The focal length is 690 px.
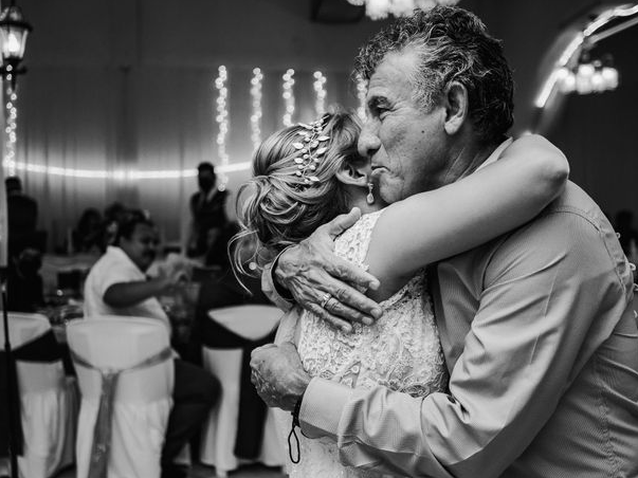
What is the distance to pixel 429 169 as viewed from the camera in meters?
1.24

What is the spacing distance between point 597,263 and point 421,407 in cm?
35

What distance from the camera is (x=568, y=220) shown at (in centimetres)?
108

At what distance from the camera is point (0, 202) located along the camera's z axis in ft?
12.6

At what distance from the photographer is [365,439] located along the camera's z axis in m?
1.09

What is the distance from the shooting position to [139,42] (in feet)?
34.0

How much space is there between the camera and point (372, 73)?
49.7 inches

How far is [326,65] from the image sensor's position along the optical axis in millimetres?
10755

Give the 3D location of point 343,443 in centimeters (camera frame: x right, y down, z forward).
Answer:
(4, 33, 111)

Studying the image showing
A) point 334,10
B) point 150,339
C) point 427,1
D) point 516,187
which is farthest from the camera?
point 334,10

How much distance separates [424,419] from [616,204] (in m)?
11.6

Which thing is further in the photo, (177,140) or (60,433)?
(177,140)

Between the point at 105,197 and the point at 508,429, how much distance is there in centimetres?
1027

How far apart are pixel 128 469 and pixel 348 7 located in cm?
776

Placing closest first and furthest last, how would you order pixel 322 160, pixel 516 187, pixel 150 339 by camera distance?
pixel 516 187
pixel 322 160
pixel 150 339

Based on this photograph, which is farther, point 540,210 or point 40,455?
point 40,455

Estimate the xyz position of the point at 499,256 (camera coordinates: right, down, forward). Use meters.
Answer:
(0.29, 0.03, 1.10)

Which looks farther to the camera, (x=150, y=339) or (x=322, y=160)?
(x=150, y=339)

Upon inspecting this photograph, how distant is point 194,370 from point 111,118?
7.67m

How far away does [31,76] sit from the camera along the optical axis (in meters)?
9.98

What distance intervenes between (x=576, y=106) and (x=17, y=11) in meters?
10.0

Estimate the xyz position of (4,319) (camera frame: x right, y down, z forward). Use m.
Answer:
(-1.45, 0.37, 3.20)

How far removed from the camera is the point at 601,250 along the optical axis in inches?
42.4
